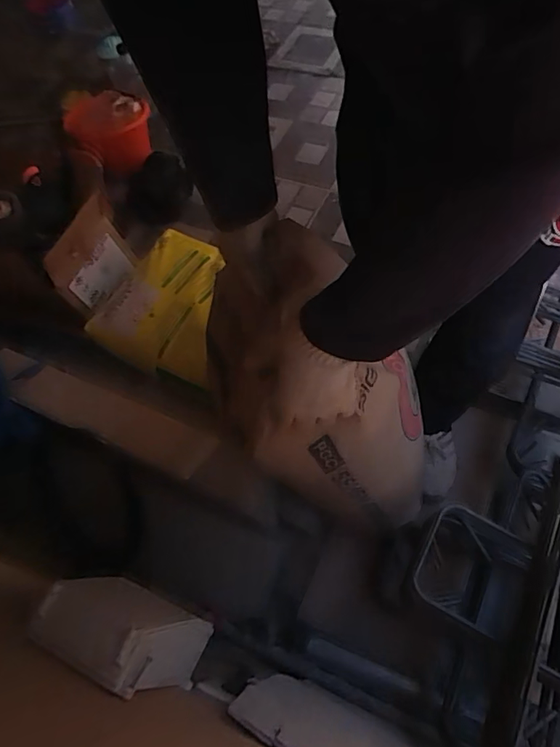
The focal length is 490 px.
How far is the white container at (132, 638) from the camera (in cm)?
56.2
